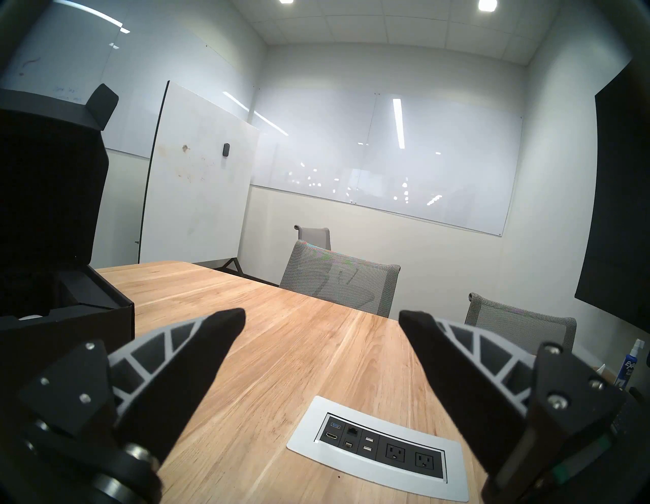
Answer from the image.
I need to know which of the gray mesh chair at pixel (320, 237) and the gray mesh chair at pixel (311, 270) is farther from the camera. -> the gray mesh chair at pixel (320, 237)
